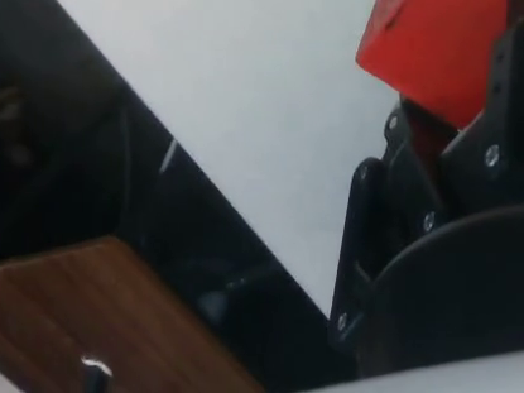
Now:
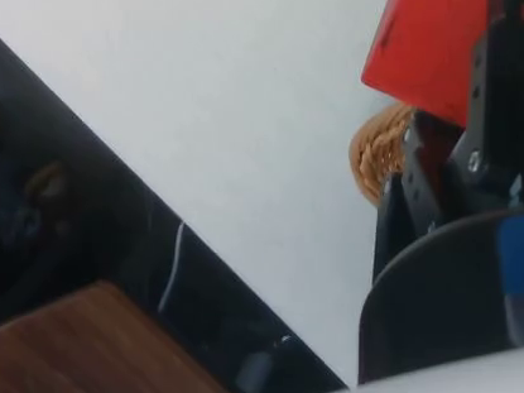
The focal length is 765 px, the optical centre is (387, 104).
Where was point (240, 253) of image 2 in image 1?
[278, 230]
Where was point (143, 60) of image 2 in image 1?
[215, 39]
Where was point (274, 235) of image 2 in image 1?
[318, 218]
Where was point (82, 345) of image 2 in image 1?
[79, 295]
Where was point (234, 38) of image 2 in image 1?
[319, 31]
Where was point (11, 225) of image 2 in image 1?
out of view
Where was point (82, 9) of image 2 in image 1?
out of view
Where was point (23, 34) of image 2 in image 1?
out of view
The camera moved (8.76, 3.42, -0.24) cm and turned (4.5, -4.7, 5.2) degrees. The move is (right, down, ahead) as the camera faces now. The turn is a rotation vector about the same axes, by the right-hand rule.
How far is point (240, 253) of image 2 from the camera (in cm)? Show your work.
Same point in image 1: (278, 230)
Lens distortion: small
Without the rotation = (278, 230) rotated by (-4.5, 4.7, -5.2) degrees = (355, 298)
Parallax in x = 355 - 240 = 115 px
Pixels from centre = 355 - 387 = -32 px
Depth = (focal length · move right - pixels from centre · move ahead) / parallax = (765 · 8.76 - (-32) · (-0.24)) / 115 = (6701.4 - 7.68) / 115 = 6693.72 / 115 = 58.2 cm
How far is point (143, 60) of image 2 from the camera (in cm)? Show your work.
Same point in image 1: (215, 39)
Lens distortion: small
Without the rotation = (215, 39) rotated by (-4.5, 4.7, -5.2) degrees = (278, 112)
Parallax in x = 278 - 143 = 135 px
Pixels from centre = 278 - 387 = -109 px
Depth = (focal length · move right - pixels from centre · move ahead) / parallax = (765 · 8.76 - (-109) · (-0.24)) / 135 = (6701.4 - 26.16) / 135 = 6675.24 / 135 = 49.4 cm
